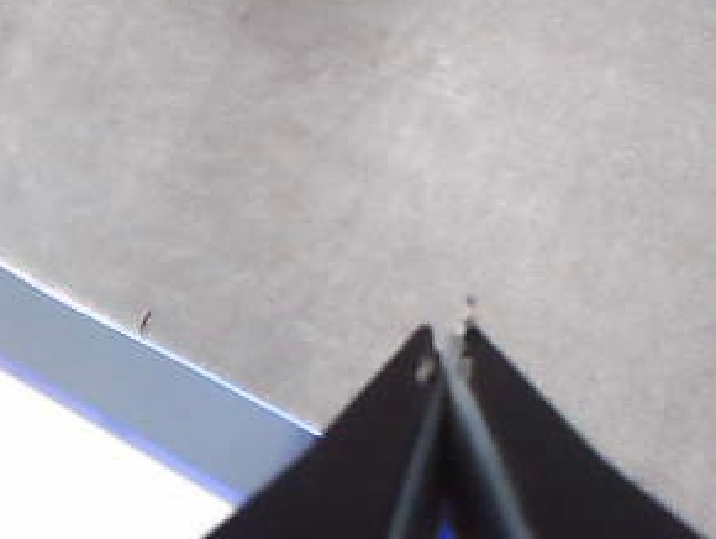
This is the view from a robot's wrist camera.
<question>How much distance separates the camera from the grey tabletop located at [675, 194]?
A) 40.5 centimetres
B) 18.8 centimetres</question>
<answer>A)</answer>
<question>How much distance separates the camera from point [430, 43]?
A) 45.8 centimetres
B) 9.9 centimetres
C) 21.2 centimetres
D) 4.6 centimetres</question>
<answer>A)</answer>
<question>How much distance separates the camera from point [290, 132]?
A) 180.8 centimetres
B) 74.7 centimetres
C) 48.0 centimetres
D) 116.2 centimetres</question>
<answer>C)</answer>
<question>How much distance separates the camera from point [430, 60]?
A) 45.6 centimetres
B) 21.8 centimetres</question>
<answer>A)</answer>
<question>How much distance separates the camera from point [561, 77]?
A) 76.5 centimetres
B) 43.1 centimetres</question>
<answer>B)</answer>
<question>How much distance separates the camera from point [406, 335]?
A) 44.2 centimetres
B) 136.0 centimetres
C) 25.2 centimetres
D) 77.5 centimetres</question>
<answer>A)</answer>
